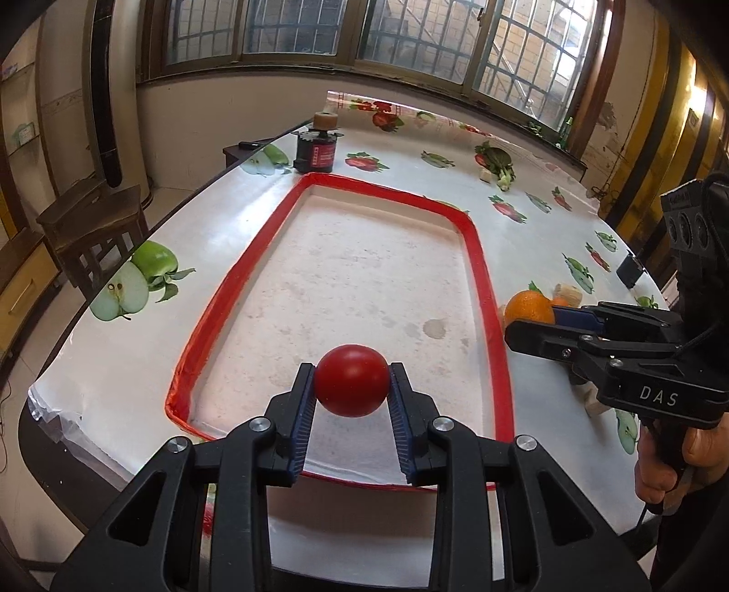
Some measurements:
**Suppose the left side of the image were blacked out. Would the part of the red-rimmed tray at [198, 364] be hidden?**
Yes.

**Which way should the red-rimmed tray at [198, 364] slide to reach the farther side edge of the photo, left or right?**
Right.

